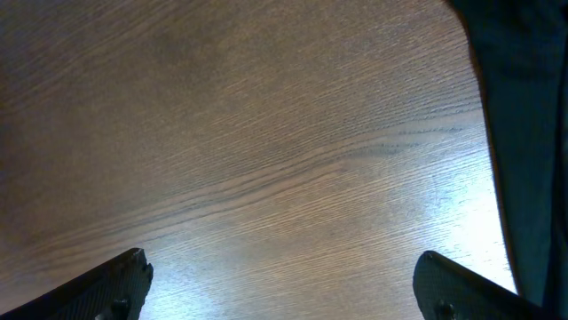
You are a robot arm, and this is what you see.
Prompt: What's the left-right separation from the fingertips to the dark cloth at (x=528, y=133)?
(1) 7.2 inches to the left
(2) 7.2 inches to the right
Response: (2) 7.2 inches to the right

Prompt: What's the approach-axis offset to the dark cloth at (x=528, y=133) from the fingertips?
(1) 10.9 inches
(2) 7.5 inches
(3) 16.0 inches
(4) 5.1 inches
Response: (4) 5.1 inches

